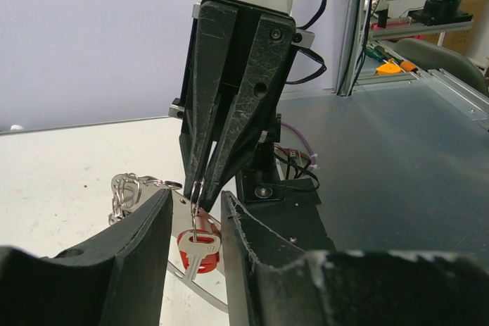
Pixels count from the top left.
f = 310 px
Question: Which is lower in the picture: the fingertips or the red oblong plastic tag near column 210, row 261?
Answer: the red oblong plastic tag near column 210, row 261

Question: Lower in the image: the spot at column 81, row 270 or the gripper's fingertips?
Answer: the spot at column 81, row 270

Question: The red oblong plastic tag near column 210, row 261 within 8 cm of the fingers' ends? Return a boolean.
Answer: true

